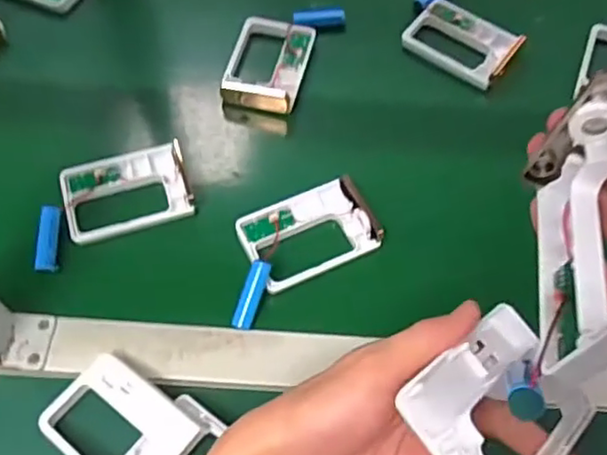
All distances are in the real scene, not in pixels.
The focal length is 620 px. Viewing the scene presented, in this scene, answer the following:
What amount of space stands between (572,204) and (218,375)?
28.0 cm

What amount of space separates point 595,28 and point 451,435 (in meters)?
0.501

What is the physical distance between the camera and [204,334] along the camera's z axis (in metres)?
0.443

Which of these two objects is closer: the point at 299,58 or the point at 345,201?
the point at 345,201

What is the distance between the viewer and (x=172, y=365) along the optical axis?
0.434 m

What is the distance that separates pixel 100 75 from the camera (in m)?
0.610

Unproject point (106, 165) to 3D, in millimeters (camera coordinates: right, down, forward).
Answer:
(-162, -51, 515)

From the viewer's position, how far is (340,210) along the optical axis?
49.9cm

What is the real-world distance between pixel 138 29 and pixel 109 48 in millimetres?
38

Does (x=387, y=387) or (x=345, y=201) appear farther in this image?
(x=345, y=201)

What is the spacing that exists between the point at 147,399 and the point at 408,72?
378mm

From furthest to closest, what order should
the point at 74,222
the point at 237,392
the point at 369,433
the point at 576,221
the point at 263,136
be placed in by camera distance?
the point at 263,136 → the point at 74,222 → the point at 237,392 → the point at 369,433 → the point at 576,221

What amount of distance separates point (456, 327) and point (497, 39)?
1.339ft

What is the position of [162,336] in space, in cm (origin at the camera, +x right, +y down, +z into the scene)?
(-10.0, 7.7, 44.1)

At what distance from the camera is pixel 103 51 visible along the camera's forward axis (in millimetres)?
620

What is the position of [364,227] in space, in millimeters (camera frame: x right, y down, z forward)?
(48, 0, 485)

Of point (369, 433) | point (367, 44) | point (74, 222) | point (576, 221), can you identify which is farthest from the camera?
point (367, 44)

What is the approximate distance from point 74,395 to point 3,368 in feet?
0.192

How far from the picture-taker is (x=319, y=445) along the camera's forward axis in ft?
0.870

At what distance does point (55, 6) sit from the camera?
0.616 metres

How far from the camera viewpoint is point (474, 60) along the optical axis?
1.944 feet

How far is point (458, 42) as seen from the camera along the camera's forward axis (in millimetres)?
606

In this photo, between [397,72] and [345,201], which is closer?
[345,201]
